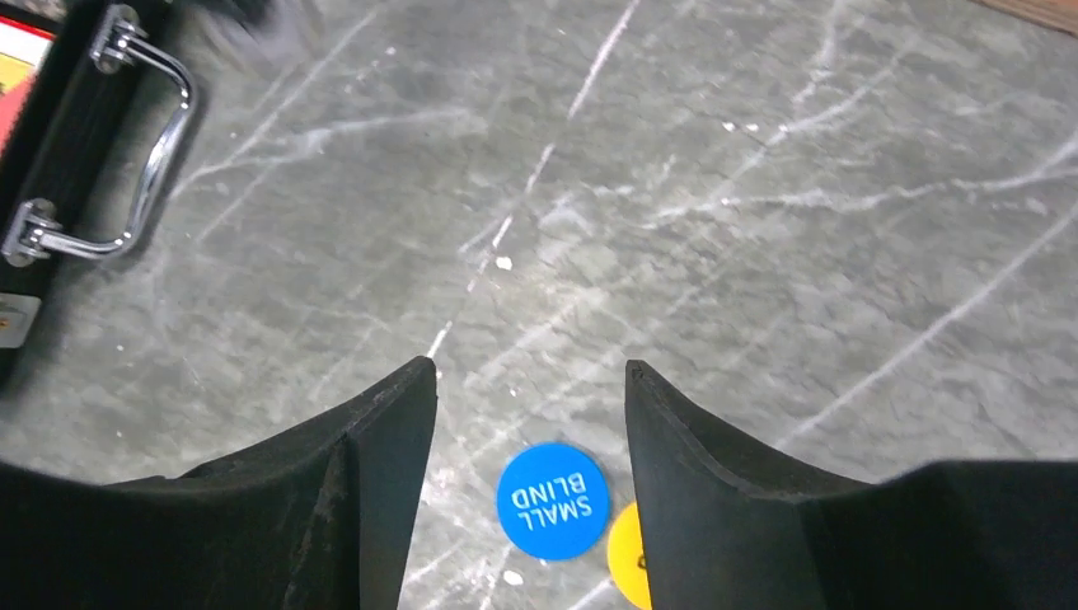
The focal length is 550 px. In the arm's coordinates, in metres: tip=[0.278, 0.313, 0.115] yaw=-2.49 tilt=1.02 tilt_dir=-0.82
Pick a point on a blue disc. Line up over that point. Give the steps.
Blue disc: pixel (552, 483)
Going straight down, the gripper lands at: (575, 376)
Offset right in the image ≈ -0.010 m
Offset up in the image ≈ -0.046 m
Image right, in the arm's axes = (cos(yaw), sin(yaw)) = (cos(-2.49), sin(-2.49)) = (-0.795, -0.606)
Image up, in the arm's axes = (-sin(yaw), cos(yaw)) = (0.606, -0.795)
Move = offset right × image right + offset up × image up = -0.010 × (-0.795, -0.606) + (-0.046) × (0.606, -0.795) = (-0.020, 0.043) m
Goal = tip + move = (0.278, 0.313) + (-0.020, 0.043) = (0.258, 0.356) m
Length of the move = √((-0.020)² + 0.043²) = 0.047 m
Lined up already (within 0.02 m)? 0.047 ≥ 0.02, so no
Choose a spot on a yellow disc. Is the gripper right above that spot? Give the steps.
Yellow disc: pixel (627, 562)
Going straight down, the gripper lands at: (575, 376)
Offset right in the image ≈ 0.022 m
Offset up in the image ≈ -0.078 m
Image right, in the arm's axes = (cos(yaw), sin(yaw)) = (cos(-2.49), sin(-2.49)) = (-0.795, -0.606)
Image up, in the arm's axes = (-sin(yaw), cos(yaw)) = (0.606, -0.795)
Move = offset right × image right + offset up × image up = 0.022 × (-0.795, -0.606) + (-0.078) × (0.606, -0.795) = (-0.065, 0.049) m
Goal = tip + move = (0.278, 0.313) + (-0.065, 0.049) = (0.213, 0.362) m
Length of the move = √((-0.065)² + 0.049²) = 0.081 m
Lined up (within 0.02 m)? 0.081 ≥ 0.02, so no
